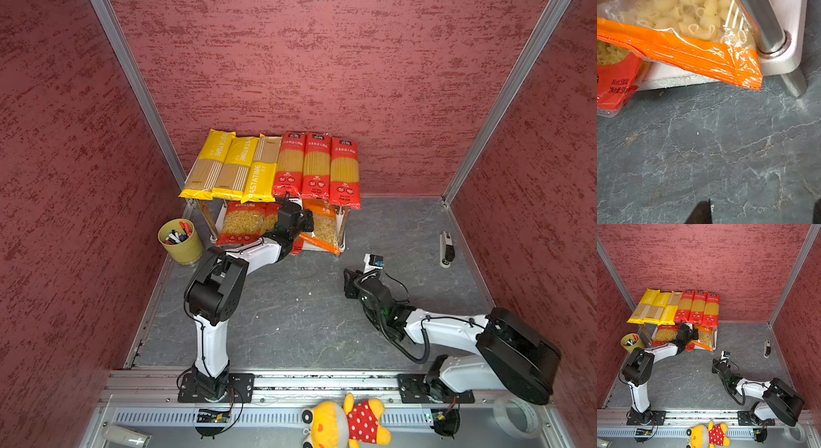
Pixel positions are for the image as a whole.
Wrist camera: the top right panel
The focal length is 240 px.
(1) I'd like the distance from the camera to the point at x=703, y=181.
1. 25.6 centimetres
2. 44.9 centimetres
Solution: 1
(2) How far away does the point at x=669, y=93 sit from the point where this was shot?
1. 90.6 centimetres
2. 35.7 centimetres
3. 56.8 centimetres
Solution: 2
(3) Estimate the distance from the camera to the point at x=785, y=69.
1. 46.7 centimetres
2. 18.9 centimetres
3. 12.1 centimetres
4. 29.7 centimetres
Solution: 2
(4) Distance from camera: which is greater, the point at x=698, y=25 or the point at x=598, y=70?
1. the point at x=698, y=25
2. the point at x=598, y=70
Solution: 2
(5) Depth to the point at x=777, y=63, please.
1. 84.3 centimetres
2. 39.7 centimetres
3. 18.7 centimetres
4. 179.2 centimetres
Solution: 3
